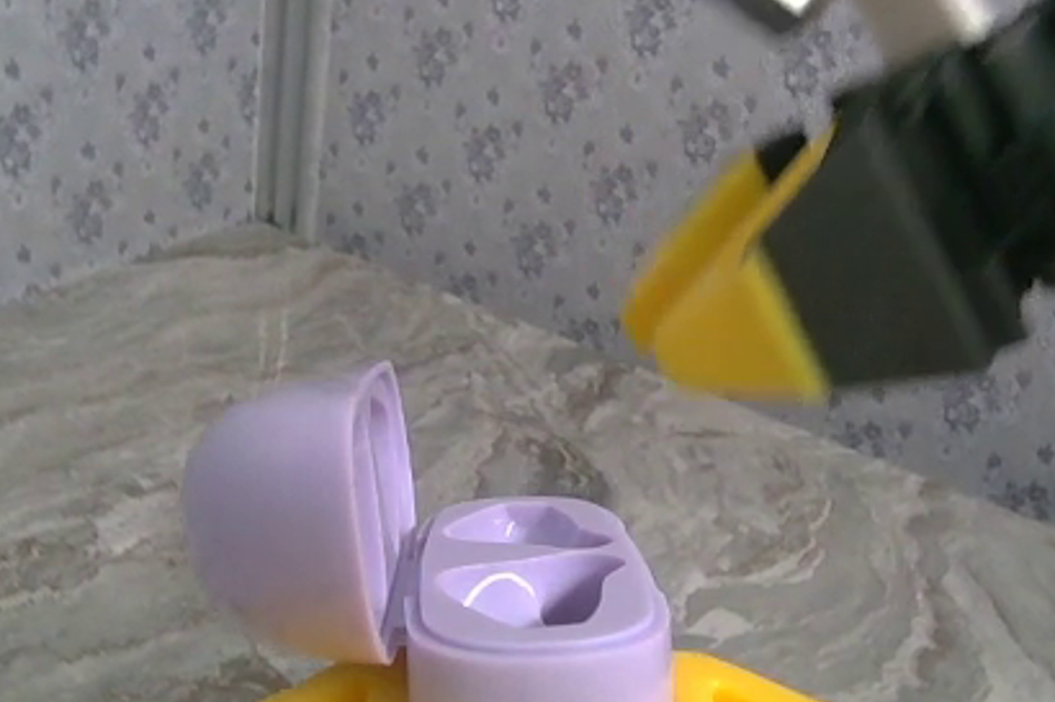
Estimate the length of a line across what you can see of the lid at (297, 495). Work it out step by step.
Physical size ≈ 2.1 cm
Edge pixels: (289, 383), (310, 655)
Size in pixels = √((310 − 289)² + (655 − 383)²) = 273 px
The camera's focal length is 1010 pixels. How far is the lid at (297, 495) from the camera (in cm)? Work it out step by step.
Depth = focal length × physical size / size in pixels = 1010 × 2.1 / 273 = 7.8 cm
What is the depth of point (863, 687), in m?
0.48
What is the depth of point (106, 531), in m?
0.49
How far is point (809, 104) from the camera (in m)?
0.71
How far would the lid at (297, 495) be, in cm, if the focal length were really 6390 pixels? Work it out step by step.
Depth = focal length × physical size / size in pixels = 6390 × 2.1 / 273 = 49.2 cm
